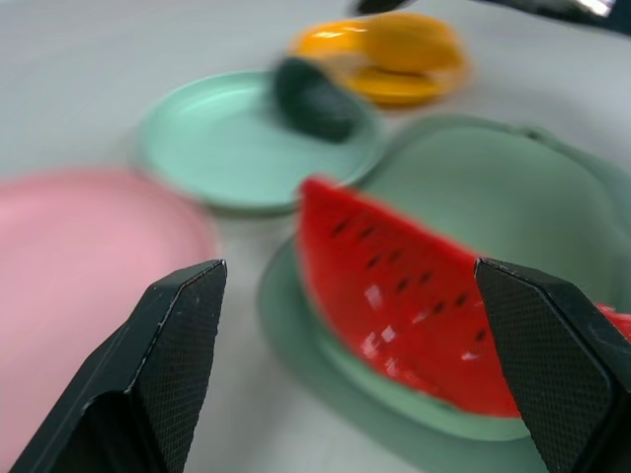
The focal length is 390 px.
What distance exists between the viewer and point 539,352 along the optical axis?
0.240 feet

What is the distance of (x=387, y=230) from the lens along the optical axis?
0.17m

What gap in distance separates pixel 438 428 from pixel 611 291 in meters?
0.15

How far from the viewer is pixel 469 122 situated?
1.215 feet

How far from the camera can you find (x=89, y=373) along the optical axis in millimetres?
60

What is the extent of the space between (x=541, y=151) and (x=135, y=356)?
0.38m

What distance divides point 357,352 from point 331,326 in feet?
0.06

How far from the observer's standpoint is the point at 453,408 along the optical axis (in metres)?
0.18

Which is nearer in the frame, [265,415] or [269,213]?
[265,415]

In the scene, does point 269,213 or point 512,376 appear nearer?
point 512,376

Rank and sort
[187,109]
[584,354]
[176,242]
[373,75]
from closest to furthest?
[584,354] < [176,242] < [187,109] < [373,75]

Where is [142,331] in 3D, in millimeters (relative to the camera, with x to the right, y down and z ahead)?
(-29, 16, 66)

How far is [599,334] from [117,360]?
78 millimetres

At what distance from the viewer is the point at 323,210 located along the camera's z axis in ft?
0.60

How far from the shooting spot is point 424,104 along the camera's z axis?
0.39m

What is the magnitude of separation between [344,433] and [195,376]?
126mm

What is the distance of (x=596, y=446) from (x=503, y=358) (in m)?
0.03

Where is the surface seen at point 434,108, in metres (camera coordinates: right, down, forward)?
(0.119, -0.128, 0.387)

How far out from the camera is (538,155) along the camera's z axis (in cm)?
33.9

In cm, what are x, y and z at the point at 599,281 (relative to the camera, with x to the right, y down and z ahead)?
(18.3, 2.9, 24.6)

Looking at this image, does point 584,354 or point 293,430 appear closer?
point 584,354

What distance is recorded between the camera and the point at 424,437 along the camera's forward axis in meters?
0.18

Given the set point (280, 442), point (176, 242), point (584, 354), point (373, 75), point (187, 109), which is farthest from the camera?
point (373, 75)
